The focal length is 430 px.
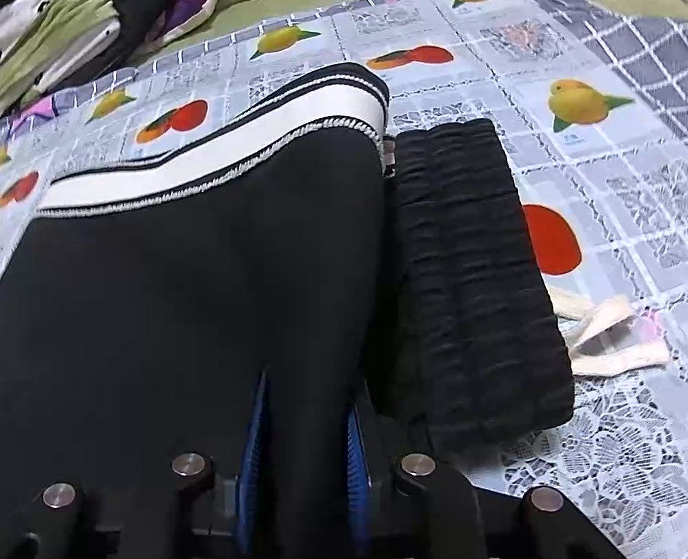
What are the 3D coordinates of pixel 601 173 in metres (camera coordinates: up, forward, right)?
(0.068, 0.236, 0.170)

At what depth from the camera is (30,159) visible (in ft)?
1.490

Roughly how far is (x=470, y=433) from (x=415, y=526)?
56mm

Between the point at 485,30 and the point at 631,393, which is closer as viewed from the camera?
the point at 631,393

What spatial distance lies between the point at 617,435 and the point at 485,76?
302 millimetres

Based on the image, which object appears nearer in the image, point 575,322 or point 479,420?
point 479,420

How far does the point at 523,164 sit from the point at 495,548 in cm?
24.5

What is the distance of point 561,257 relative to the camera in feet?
0.675

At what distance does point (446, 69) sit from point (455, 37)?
2.66 inches

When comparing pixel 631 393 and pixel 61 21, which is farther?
pixel 61 21

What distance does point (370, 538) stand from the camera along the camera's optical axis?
0.212 feet

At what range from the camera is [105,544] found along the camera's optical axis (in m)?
0.057

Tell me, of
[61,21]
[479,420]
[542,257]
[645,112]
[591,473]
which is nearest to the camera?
[479,420]

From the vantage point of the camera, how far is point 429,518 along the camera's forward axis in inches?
2.55

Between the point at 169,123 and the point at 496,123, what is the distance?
312 mm

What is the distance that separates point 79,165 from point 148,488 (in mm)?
450

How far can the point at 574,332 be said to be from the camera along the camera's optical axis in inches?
6.84

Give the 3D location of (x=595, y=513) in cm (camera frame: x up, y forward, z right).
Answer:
(-9.0, 12.6, 10.0)

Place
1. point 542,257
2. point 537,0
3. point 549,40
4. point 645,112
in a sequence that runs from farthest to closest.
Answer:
point 537,0 > point 549,40 > point 645,112 > point 542,257

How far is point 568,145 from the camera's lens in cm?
25.9

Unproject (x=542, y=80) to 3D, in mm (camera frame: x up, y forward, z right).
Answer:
(169, 310, 175)

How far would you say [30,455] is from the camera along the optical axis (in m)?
0.134

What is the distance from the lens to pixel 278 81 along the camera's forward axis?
1.260ft
